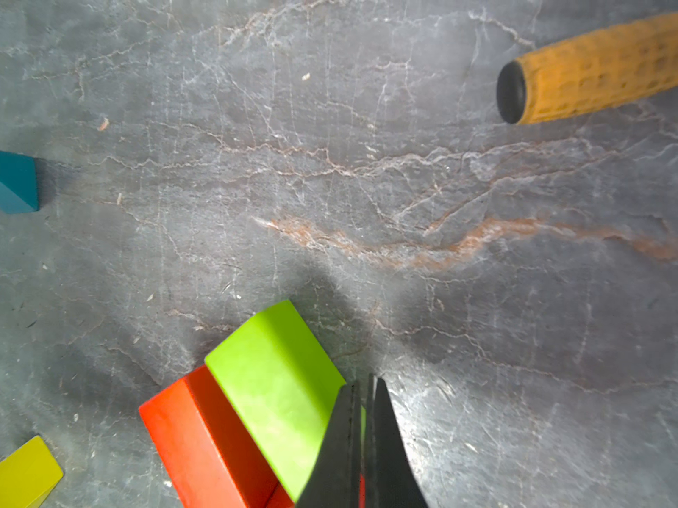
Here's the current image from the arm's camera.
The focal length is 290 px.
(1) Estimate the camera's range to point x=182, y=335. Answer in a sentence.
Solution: From the look of it, point x=182, y=335 is 15.7 centimeters from the camera.
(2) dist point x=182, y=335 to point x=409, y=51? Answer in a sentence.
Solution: The distance separating point x=182, y=335 and point x=409, y=51 is roughly 16.9 centimeters.
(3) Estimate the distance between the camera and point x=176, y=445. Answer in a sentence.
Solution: Point x=176, y=445 sits 12.3 centimeters from the camera.
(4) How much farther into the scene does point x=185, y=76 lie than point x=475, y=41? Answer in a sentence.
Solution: The depth offset of point x=185, y=76 relative to point x=475, y=41 is 3.9 centimeters.
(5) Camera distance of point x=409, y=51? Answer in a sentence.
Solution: The range from the camera to point x=409, y=51 is 11.6 centimeters.
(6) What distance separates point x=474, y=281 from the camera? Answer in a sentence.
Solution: The estimated depth of point x=474, y=281 from the camera is 11.4 centimeters.
